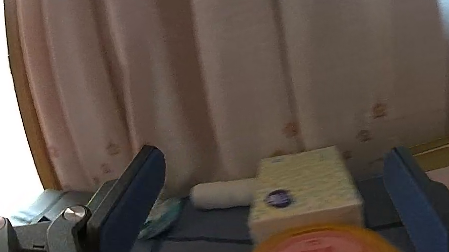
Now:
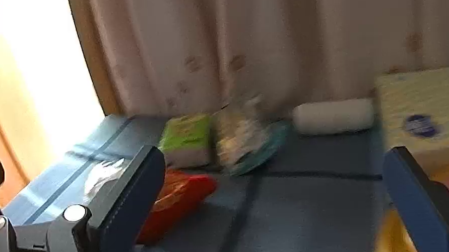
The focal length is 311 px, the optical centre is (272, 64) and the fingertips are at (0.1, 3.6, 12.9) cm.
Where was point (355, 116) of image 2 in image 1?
[241, 193]
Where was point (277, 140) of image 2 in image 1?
[174, 212]
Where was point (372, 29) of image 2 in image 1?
[253, 120]
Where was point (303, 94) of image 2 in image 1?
[202, 176]
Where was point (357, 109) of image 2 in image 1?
[244, 187]
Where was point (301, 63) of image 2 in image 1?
[198, 150]
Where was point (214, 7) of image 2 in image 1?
[125, 102]
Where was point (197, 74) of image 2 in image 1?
[116, 157]
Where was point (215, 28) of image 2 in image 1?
[127, 120]
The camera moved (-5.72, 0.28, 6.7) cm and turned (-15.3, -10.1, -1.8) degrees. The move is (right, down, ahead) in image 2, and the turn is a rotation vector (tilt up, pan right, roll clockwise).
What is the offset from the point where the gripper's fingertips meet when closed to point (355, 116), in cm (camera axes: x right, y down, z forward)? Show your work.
In image 1: (241, 193)
Lens distortion: too large to triangulate
Depth: about 29.7 cm
Right of the camera: about 8.1 cm
Down from the camera: about 5.2 cm
From the fingertips = (right, down, depth) - fingertips = (8.1, 5.2, 29.7) - (0.1, 3.6, 12.9) = (8.0, 1.6, 16.8) cm
Between the fingers? no
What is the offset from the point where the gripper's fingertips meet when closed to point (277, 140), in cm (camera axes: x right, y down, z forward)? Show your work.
In image 1: (174, 212)
Lens distortion: too large to triangulate
Depth: about 27.1 cm
Right of the camera = (x - centre x) * depth / focal length = (277 - 272) * 27.1 / 311 = 0.4 cm
Down from the camera = (y - centre y) * depth / focal length = (140 - 64) * 27.1 / 311 = 6.6 cm
From the fingertips = (right, down, depth) - fingertips = (0.4, 6.6, 27.1) - (0.1, 3.6, 12.9) = (0.3, 3.0, 14.2) cm
Between the fingers? no
